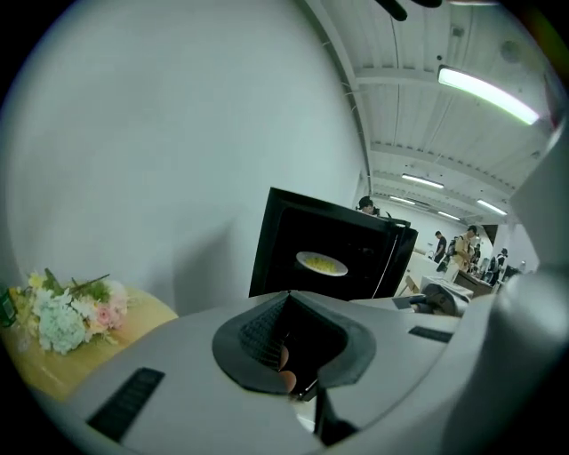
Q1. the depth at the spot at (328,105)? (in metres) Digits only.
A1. 1.065

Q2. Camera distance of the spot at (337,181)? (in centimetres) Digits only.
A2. 177.7

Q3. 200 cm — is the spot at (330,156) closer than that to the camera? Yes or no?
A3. Yes.

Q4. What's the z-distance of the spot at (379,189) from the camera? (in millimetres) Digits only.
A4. 4753

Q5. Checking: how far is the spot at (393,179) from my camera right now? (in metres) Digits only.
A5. 3.549

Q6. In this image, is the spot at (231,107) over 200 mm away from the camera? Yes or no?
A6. Yes.

